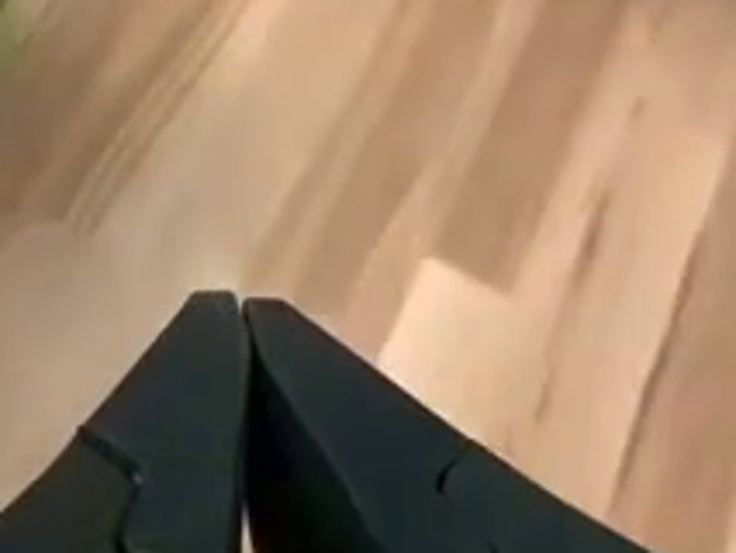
Give the depth of the spot at (115, 409) relative to the camera.
[a] 141 millimeters [b] 79 millimeters [c] 249 millimeters
Answer: b
dist the spot at (433, 143) to the spot at (105, 19)?
[a] 130 millimeters [b] 323 millimeters [c] 205 millimeters
Answer: a
Give me the range from the camera to the spot at (67, 226).
[a] 376 millimeters [b] 204 millimeters
Answer: a
Check: the spot at (433, 143) nearer than 300 millimeters to camera?
[a] Yes [b] No
Answer: b
